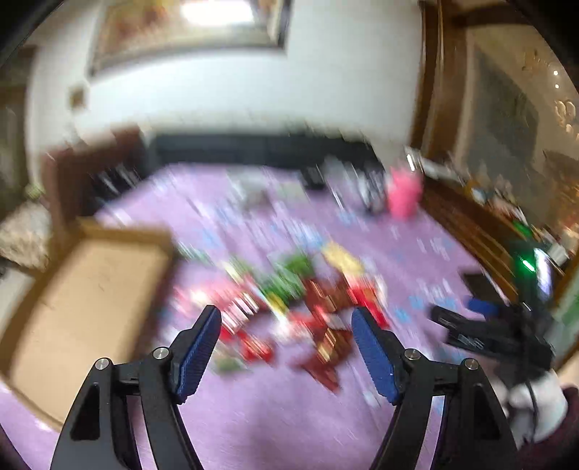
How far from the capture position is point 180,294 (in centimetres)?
25.6

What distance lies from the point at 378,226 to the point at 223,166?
1.257m

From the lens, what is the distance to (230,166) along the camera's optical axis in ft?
4.723

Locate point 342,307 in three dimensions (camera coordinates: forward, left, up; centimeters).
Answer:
(25.8, -6.9, -7.1)

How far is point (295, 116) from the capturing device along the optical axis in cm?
151.1

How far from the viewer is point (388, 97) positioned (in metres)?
1.402

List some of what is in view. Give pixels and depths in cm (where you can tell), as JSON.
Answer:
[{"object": "open cardboard box", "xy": [83, 307]}, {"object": "purple flowered tablecloth", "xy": [274, 415], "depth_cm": 15.4}]

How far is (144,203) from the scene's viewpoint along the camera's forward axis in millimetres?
448

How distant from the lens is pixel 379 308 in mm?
270

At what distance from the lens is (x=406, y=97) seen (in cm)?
138.4

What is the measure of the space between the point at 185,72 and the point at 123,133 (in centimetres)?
68.1

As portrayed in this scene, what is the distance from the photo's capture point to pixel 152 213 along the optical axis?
1.358ft

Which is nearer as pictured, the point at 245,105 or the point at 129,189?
the point at 129,189

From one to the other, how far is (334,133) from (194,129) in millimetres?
1084

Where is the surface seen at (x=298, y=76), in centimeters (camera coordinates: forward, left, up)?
(132.3, -9.5, 133.0)

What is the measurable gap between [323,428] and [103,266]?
1.162 ft

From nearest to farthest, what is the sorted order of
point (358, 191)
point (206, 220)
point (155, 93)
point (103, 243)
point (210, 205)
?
point (103, 243), point (206, 220), point (210, 205), point (358, 191), point (155, 93)

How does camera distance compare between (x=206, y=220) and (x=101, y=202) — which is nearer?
(x=206, y=220)
